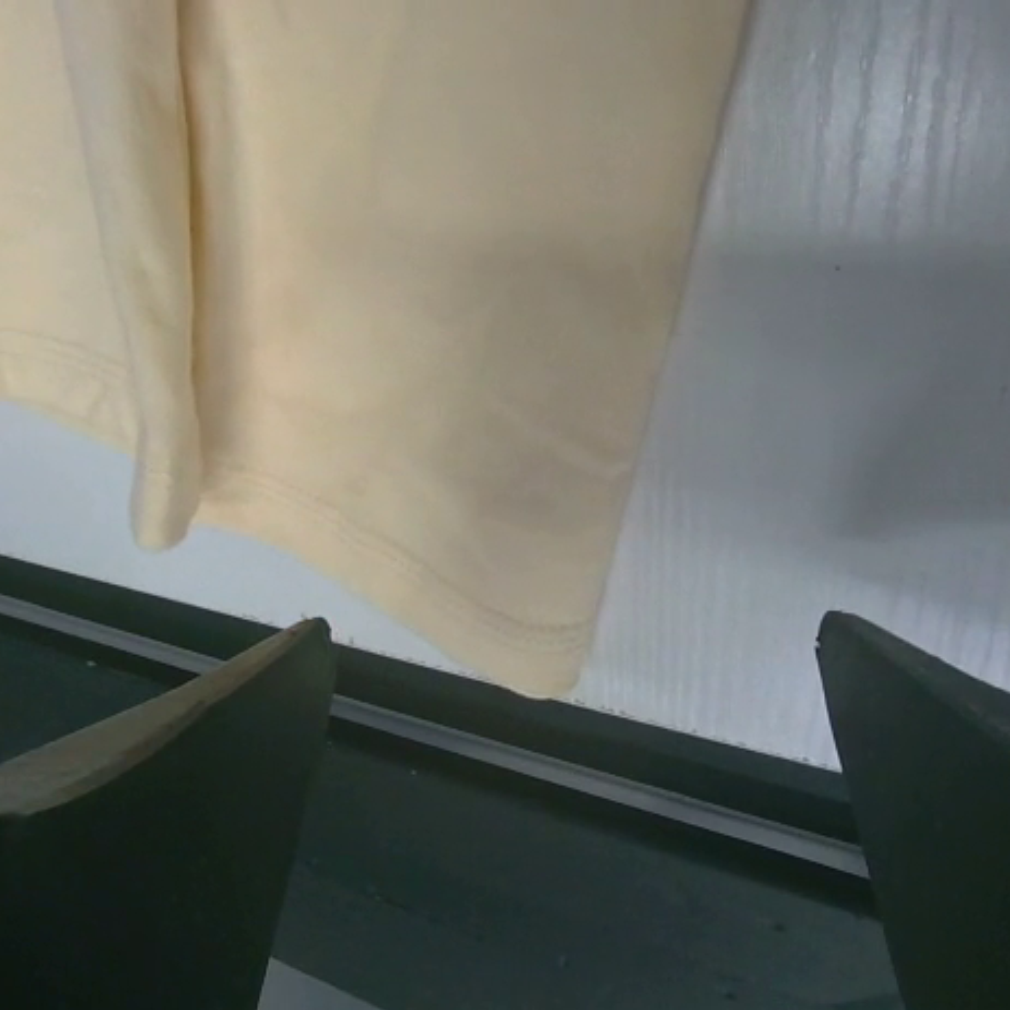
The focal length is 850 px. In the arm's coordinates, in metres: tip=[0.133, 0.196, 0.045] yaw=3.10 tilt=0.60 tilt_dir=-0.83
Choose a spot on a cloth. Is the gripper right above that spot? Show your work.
Cloth: pixel (341, 260)
Going straight down, the gripper lands at: (651, 549)
Offset right in the image ≈ -0.070 m
Offset up in the image ≈ 0.055 m
Image right, in the arm's axes = (cos(yaw), sin(yaw)) = (cos(3.10), sin(3.10)) = (-0.999, 0.042)
Image up, in the arm's axes = (-sin(yaw), cos(yaw)) = (-0.042, -0.999)
Move = offset right × image right + offset up × image up = -0.070 × (-0.999, 0.042) + 0.055 × (-0.042, -0.999) = (0.068, -0.058) m
Target = tip + move = (0.133, 0.196) + (0.068, -0.058) = (0.201, 0.138) m
Length of the move = √(0.068² + (-0.058)²) = 0.089 m
Lined up (within 0.02 m)? 0.089 ≥ 0.02, so no
